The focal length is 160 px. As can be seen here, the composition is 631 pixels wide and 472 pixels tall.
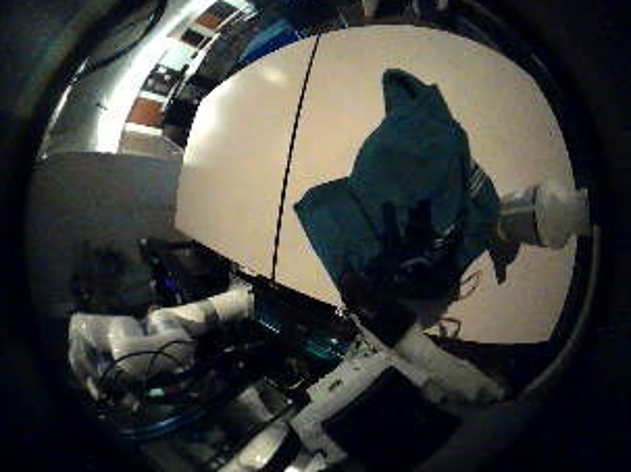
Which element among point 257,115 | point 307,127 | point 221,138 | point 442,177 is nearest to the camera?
point 442,177

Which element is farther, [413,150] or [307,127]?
[307,127]

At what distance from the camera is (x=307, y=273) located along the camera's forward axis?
0.335 metres

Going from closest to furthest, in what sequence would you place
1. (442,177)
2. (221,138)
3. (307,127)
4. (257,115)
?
(442,177)
(307,127)
(257,115)
(221,138)

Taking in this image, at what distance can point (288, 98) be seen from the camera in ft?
1.121

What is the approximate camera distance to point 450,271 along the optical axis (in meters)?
0.186

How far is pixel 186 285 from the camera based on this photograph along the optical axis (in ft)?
1.733

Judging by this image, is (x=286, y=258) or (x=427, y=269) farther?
(x=286, y=258)

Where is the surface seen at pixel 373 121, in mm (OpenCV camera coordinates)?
(115, -224, 255)

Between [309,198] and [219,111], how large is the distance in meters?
0.694

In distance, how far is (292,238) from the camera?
348 millimetres

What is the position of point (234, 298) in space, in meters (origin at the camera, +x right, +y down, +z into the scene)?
(-0.267, 0.207, 0.463)

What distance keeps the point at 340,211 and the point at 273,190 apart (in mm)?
182

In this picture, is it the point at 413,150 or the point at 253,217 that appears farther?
the point at 253,217

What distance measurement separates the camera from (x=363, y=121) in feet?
0.868

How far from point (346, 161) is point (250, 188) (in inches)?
10.52

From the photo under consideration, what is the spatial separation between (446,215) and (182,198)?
3.539 ft

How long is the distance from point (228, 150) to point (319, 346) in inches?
27.28

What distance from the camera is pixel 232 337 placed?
19.04 inches

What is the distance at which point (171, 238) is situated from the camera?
1572 millimetres

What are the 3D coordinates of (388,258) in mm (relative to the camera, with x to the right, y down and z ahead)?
(115, 36, 235)

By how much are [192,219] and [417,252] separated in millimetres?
829

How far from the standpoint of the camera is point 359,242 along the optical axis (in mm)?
262
